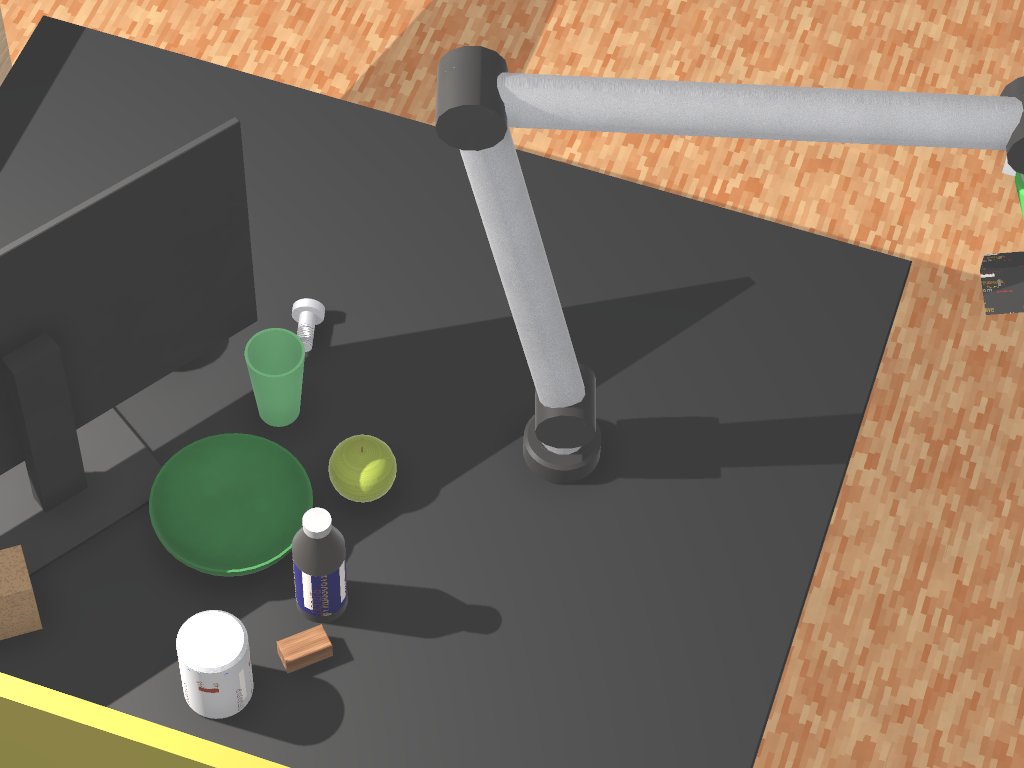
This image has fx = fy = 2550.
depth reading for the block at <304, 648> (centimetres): 271
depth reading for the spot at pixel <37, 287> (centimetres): 257
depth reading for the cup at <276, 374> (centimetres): 290
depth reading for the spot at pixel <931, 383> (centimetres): 408
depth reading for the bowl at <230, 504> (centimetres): 284
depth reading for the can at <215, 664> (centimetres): 261
